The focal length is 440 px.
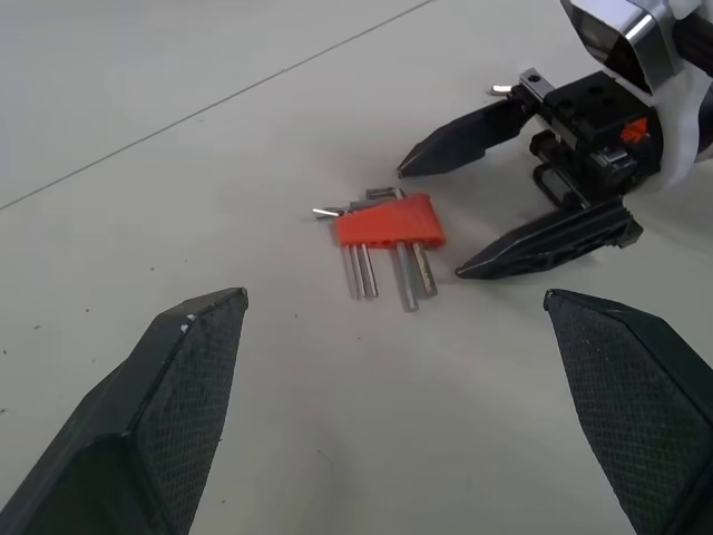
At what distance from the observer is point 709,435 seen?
56mm

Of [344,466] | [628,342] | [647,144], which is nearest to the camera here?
[628,342]

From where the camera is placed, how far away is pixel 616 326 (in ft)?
0.248

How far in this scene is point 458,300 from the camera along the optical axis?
195 mm

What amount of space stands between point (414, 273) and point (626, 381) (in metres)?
0.132

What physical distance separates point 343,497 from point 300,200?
0.139 m

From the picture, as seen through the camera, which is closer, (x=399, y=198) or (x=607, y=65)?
(x=607, y=65)

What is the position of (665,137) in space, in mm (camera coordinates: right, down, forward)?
(128, -56, 180)

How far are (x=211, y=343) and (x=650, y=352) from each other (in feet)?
0.238

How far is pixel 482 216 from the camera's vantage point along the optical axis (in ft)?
0.741

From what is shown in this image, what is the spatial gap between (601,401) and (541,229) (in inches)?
4.49

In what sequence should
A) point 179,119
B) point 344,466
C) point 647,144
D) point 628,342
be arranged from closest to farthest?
point 628,342 → point 344,466 → point 647,144 → point 179,119

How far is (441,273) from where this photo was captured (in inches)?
8.01

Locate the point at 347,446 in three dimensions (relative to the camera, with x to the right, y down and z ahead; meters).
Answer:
(-0.003, 0.058, 0.147)

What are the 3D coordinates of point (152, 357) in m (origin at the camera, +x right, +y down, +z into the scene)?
(-0.030, 0.013, 0.066)

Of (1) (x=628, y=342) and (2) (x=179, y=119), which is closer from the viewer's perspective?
(1) (x=628, y=342)

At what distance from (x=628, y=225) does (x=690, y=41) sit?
0.070 meters

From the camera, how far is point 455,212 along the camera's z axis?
0.742 ft

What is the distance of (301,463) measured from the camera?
0.138m

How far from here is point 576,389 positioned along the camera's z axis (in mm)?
90

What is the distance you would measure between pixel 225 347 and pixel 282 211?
13.7 centimetres

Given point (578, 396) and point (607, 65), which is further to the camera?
point (607, 65)

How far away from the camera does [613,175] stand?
178 mm
